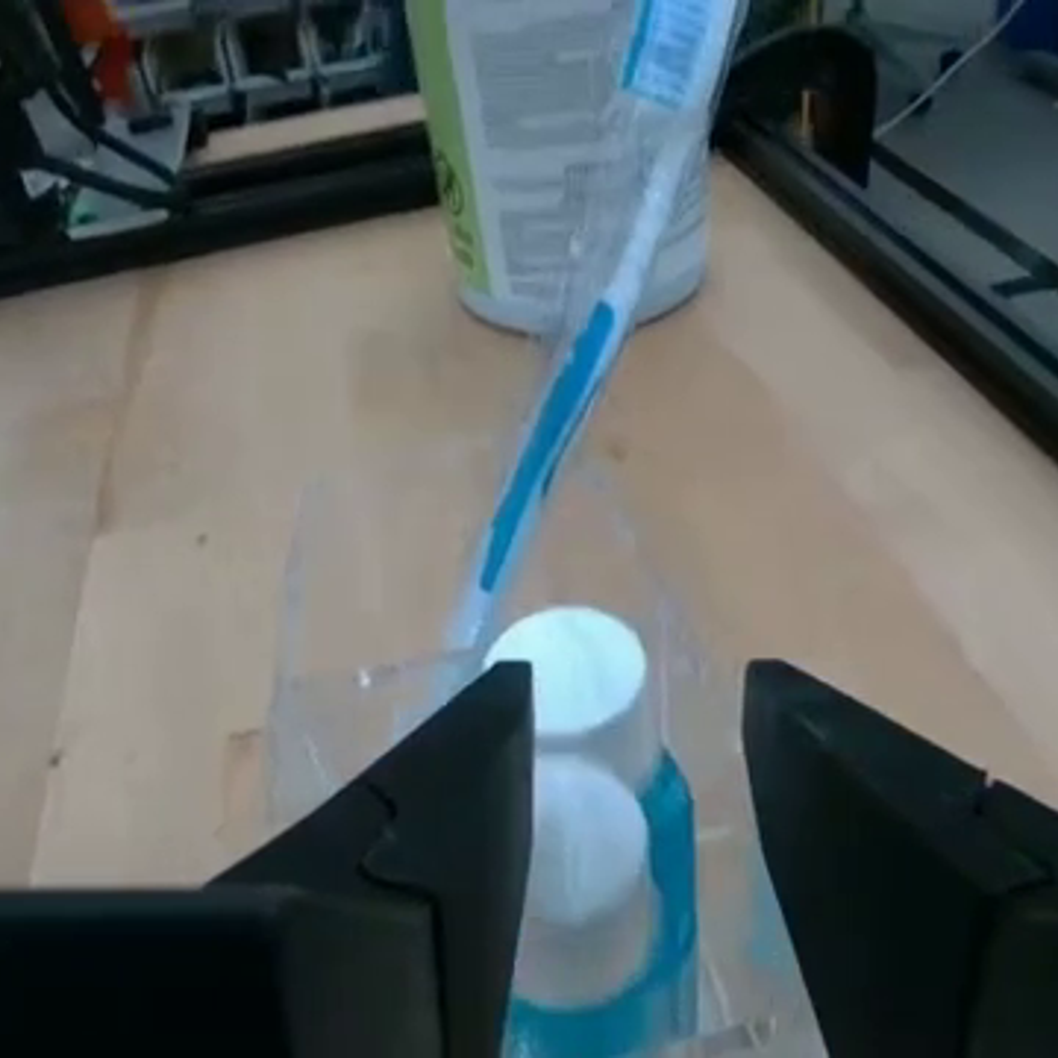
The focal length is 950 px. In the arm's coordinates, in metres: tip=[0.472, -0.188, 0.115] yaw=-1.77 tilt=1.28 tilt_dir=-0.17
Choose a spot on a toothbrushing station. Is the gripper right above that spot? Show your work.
Toothbrushing station: at (580, 683)
Where the gripper would land: (641, 769)
Offset right in the picture ≈ -0.007 m
Offset up in the picture ≈ 0.009 m
Picture right, in the arm's axes = (cos(yaw), sin(yaw)) = (cos(-1.77), sin(-1.77)) = (-0.198, -0.980)
Picture up, in the arm's axes = (-sin(yaw), cos(yaw)) = (0.980, -0.198)
Move = offset right * picture right + offset up * picture up = -0.007 * (-0.198, -0.980) + 0.009 * (0.980, -0.198) = (0.010, 0.005) m
Target = tip + move = (0.472, -0.188) + (0.010, 0.005) = (0.482, -0.183) m
Length of the move = sqrt(0.010^2 + 0.005^2) = 0.011 m
Lined up (within 0.02 m)? 0.011 < 0.02, so yes
